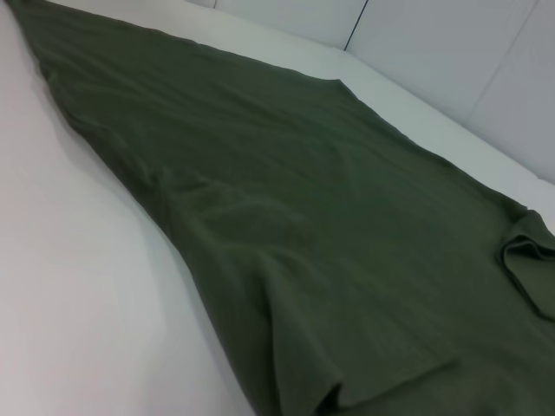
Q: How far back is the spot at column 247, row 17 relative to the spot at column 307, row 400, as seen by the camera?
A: 887 mm
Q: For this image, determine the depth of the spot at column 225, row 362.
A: 241 mm
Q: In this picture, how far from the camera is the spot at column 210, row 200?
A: 367 mm
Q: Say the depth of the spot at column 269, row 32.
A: 1085 mm
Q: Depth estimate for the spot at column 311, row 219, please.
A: 406 mm
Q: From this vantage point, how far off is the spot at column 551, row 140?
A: 949 mm
